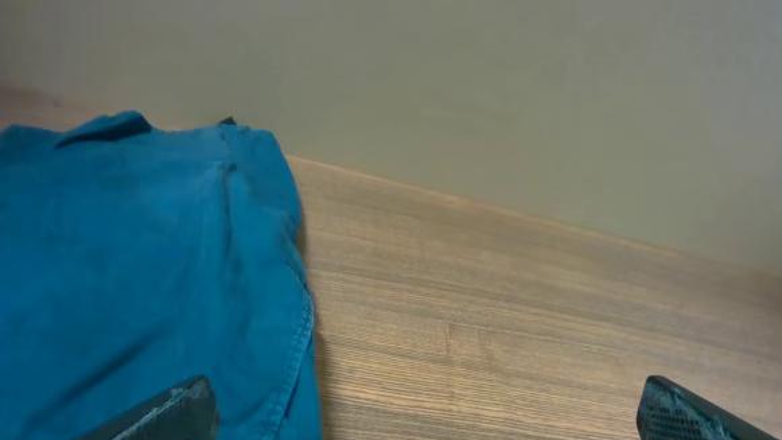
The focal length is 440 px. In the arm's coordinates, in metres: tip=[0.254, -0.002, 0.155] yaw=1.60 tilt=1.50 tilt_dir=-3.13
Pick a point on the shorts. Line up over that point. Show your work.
Shorts: at (136, 271)
Going straight down, the gripper lands: below the picture
Gap right in the picture ≈ -0.156 m
Gap up in the picture ≈ 0.159 m
Picture right, in the arm's axes = (cos(yaw), sin(yaw)) = (cos(1.60), sin(1.60)) = (-0.029, 1.000)
Picture up, in the arm's axes = (-sin(yaw), cos(yaw)) = (-1.000, -0.029)
Move = gap right · picture right + gap up · picture up = -0.156 · (-0.029, 1.000) + 0.159 · (-1.000, -0.029) = (-0.154, -0.161) m
Target = tip + move = (0.254, -0.002) + (-0.154, -0.161) = (0.100, -0.163) m
Distance to move = √((-0.154)² + (-0.161)²) = 0.223 m
Lined up already (within 0.02 m)? 0.223 ≥ 0.02, so no
